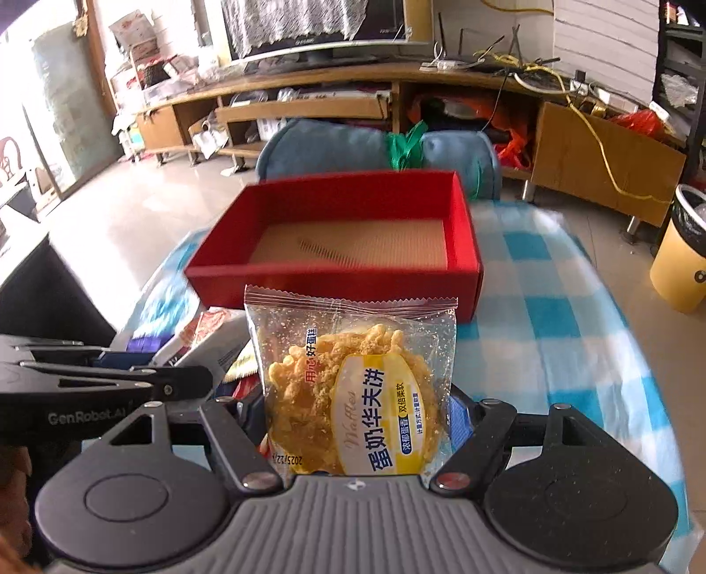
1. Depth check: which is nearer the camera, the surface at (118, 173) or the surface at (206, 384)?
The surface at (206, 384), I think.
2. The surface at (123, 240) vs the surface at (438, 164): is the first one farther from the camera?
yes
3. the depth at the surface at (464, 293) (inches)?
The camera is 11 inches from the surface at (464, 293).
4. Okay, the surface at (230, 214) versus the surface at (309, 118): which one's closer to the camera?
The nearer one is the surface at (230, 214).
5. Length of the straight line joining the surface at (309, 118) and the surface at (118, 173) (inches)?
approx 67 inches
6. what is distance between the surface at (206, 384) and the surface at (438, 164)
In inches, please.
Approximately 16 inches.
